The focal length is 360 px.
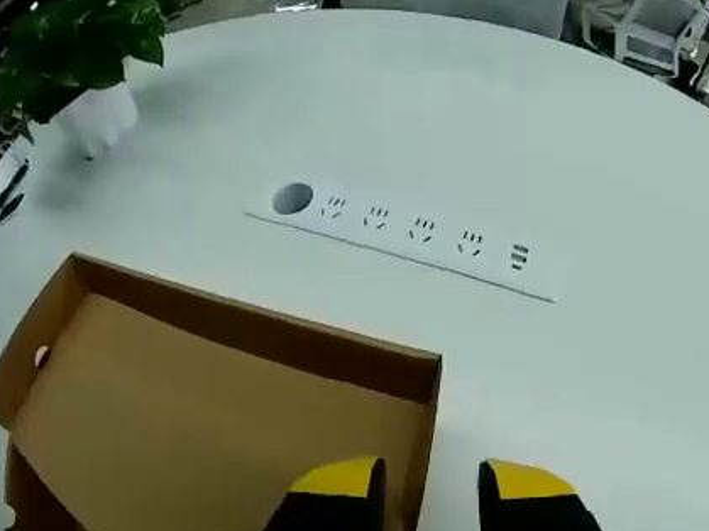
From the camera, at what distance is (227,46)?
637 millimetres

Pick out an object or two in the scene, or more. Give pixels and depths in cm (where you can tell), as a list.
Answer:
- cardboard lid (203,413): 17.9 cm
- potted plant (87,51)
- white power strip (415,240): 29.3 cm

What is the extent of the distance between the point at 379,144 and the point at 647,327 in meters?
0.316

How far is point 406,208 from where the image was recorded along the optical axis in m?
0.312

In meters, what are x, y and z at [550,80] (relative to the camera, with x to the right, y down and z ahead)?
(0.280, -0.294, 0.430)

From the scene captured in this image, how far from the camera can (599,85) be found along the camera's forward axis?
426 mm

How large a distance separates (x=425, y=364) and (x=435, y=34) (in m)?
0.610

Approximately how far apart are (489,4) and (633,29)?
1463 mm

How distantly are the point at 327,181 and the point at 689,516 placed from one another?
1.470 ft

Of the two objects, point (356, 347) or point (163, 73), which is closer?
point (356, 347)

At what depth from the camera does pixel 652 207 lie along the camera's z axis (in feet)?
0.934

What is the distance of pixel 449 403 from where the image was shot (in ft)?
0.720

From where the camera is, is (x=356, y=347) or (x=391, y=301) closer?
(x=356, y=347)

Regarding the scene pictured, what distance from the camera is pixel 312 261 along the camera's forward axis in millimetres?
295

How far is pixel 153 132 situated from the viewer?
1.562 ft

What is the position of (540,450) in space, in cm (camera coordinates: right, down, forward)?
(12.1, 12.4, 19.0)

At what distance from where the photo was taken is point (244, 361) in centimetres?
19.8

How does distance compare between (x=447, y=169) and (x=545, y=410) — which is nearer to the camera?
(x=545, y=410)
